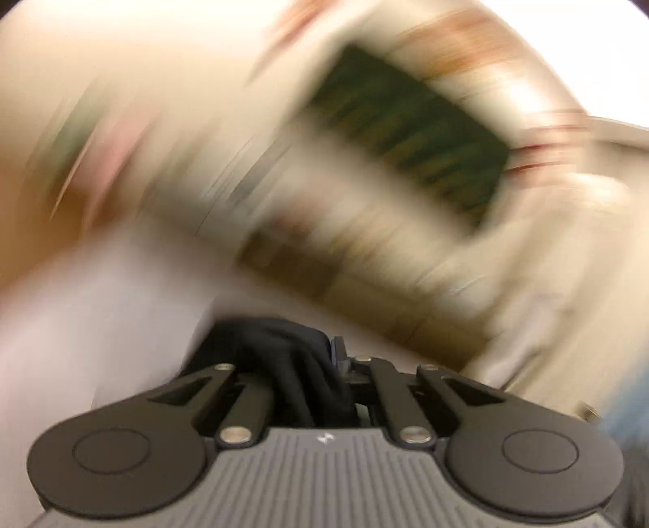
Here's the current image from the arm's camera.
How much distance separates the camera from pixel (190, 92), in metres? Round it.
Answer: 1.45 m or so.
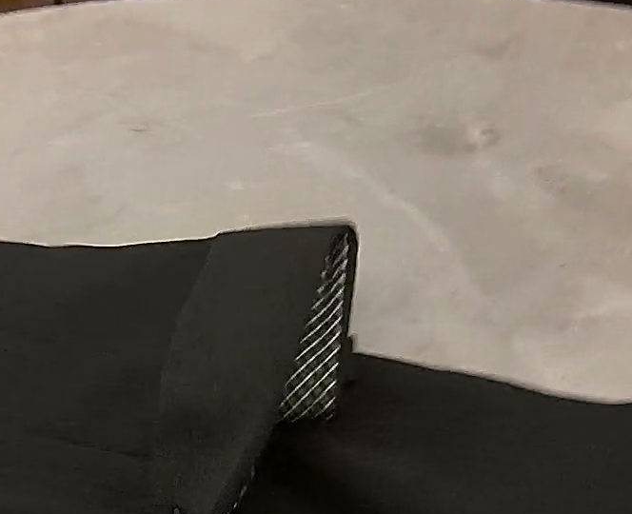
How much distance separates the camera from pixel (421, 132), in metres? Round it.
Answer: 0.29 m or so.
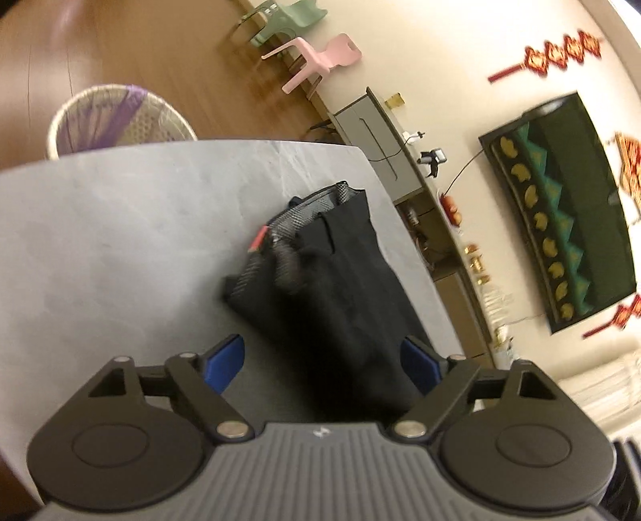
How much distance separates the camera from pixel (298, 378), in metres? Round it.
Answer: 0.20 m or so.
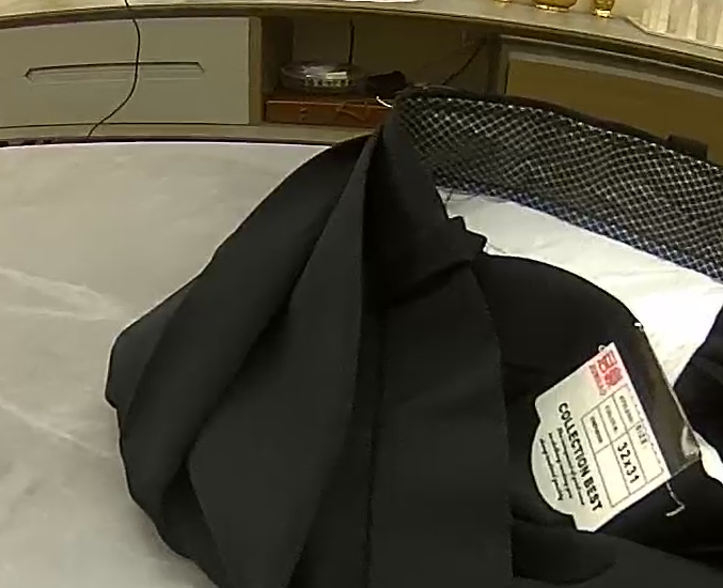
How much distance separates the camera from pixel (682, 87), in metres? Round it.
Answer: 1.46 m or so.
